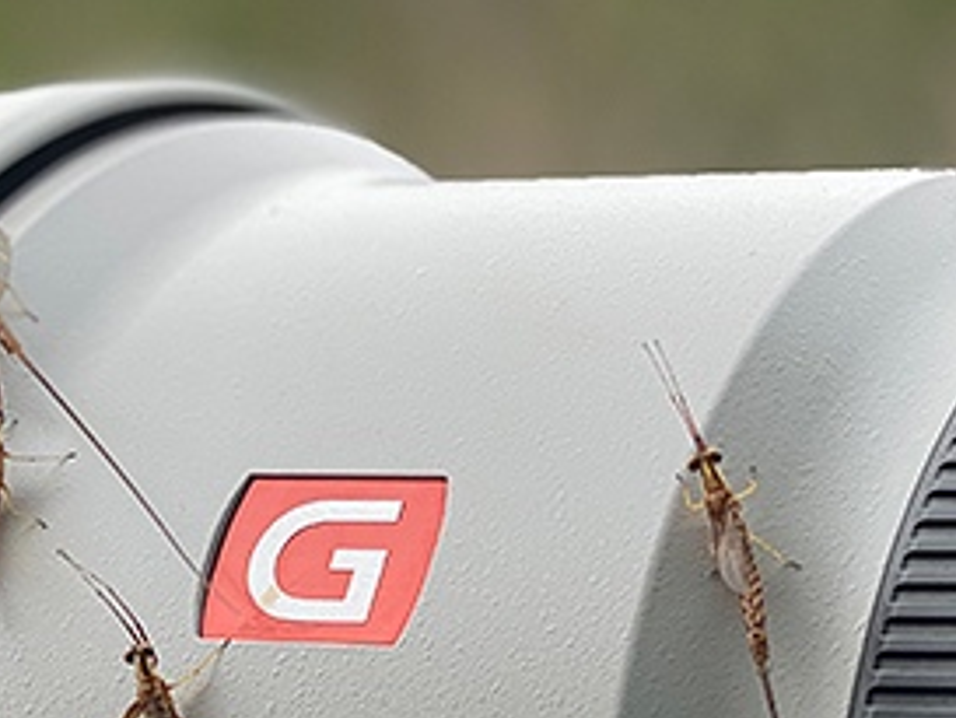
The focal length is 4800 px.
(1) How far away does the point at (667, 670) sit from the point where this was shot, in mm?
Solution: 352
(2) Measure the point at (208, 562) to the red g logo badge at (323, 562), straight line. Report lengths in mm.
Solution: 11
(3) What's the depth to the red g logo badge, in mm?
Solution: 366
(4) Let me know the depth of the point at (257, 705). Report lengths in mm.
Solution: 365
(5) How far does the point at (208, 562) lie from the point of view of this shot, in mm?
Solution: 372
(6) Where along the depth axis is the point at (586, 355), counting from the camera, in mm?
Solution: 364
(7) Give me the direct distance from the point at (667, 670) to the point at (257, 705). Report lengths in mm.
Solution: 32
